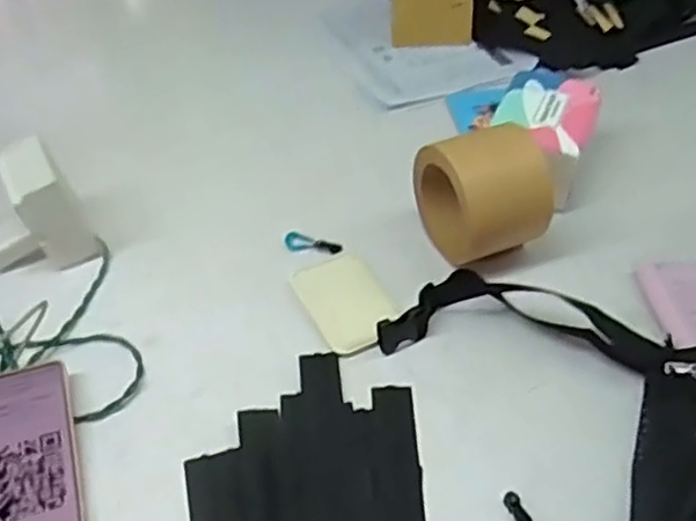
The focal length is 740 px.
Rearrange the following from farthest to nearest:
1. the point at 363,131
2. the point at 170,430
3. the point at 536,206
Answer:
the point at 363,131
the point at 536,206
the point at 170,430

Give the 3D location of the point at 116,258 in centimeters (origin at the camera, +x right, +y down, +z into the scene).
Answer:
(-21.1, -0.1, 66.8)

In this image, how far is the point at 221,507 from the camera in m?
0.484

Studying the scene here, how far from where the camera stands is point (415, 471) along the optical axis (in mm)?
503

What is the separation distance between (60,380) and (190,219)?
21.9cm

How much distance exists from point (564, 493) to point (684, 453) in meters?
0.079

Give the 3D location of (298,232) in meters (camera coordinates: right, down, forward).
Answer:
(-0.046, -0.025, 0.685)

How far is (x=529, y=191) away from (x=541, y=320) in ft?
0.334

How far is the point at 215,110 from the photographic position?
2.901 ft

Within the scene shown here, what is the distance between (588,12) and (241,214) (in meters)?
0.496

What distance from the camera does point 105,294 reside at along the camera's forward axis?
63.4 centimetres

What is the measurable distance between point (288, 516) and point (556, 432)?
19.6 centimetres

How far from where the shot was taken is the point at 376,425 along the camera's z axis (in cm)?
53.1

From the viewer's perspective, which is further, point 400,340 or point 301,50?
point 301,50

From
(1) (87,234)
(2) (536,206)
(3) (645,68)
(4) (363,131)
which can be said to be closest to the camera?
(2) (536,206)

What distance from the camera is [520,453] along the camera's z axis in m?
0.505

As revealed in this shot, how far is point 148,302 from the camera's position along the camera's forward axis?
62.3 centimetres

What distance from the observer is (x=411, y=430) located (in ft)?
1.733

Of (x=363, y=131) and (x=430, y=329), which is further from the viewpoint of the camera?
(x=363, y=131)

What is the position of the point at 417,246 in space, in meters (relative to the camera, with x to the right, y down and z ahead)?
(0.062, -0.012, 0.659)

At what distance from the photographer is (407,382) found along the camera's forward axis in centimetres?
55.9

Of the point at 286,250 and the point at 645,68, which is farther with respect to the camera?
the point at 645,68

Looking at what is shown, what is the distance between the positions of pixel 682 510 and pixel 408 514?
0.550 feet
